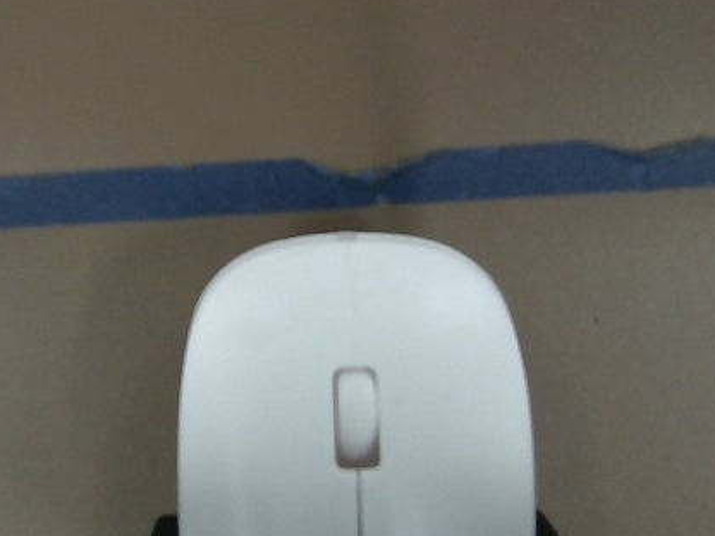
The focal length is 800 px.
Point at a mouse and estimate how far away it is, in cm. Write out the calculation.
Position in the image: (356, 442)
Edge pixels: (179, 455), (531, 455)
Apparent size = 531 - 179 = 352 px
Real size ~ 6.1 cm
Distance = focal length * real size / apparent size = 800 * 6.1 / 352 = 13.9 cm
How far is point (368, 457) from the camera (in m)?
0.14
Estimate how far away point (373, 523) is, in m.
0.14
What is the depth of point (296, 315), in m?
0.14
